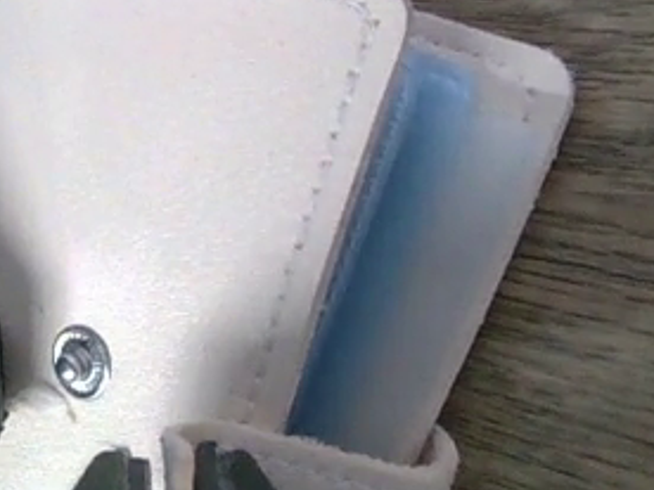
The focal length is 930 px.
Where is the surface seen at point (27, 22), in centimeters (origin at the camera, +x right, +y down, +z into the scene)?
(-3.6, -2.7, 10.8)

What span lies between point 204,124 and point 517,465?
0.163ft

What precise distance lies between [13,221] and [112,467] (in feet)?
0.126

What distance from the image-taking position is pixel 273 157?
9.3 cm

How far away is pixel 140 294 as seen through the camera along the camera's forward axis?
0.335ft

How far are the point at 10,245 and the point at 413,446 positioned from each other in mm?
53

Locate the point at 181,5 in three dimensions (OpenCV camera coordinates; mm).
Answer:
(-16, -26, 97)

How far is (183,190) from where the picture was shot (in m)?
0.098

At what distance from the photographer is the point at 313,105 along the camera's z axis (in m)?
0.091

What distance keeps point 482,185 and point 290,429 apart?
0.115 ft

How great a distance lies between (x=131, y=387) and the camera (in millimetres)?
104

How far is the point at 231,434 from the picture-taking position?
0.307 feet

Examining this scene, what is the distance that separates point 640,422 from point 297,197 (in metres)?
0.041

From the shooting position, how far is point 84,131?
10.4cm

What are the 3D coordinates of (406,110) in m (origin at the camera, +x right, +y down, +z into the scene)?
(0.008, -0.015, 0.103)

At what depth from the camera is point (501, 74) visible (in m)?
0.100

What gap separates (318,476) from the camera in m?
0.095

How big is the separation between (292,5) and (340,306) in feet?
0.114
